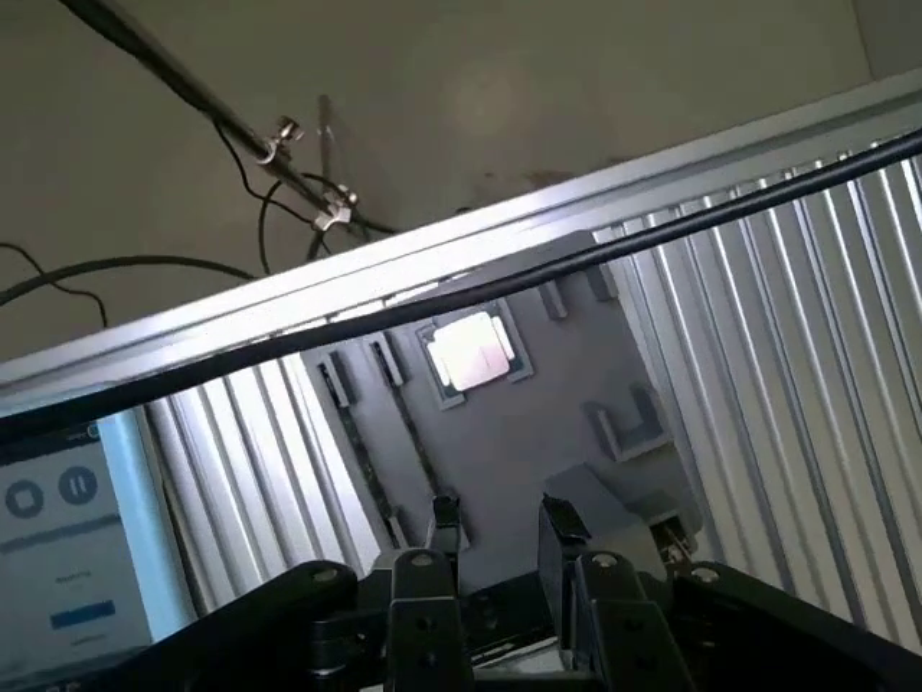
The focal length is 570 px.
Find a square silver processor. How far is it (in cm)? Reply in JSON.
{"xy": [471, 352], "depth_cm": 35.7}
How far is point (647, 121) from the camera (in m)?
1.227
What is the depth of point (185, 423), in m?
0.381
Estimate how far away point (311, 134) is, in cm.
122.8
